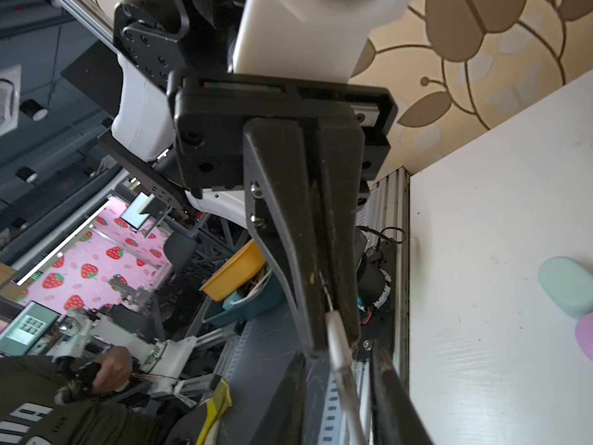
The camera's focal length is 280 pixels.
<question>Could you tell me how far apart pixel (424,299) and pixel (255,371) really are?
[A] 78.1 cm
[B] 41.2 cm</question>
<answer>B</answer>
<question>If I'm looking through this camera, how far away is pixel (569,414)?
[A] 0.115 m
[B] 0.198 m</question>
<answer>B</answer>
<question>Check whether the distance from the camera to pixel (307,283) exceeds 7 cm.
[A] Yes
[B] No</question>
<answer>A</answer>
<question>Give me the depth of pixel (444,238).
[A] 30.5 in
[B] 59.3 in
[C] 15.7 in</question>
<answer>C</answer>
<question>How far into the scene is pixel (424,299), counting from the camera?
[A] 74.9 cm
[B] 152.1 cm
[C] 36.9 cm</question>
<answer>C</answer>
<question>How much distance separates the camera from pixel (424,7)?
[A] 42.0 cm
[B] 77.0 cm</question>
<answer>A</answer>
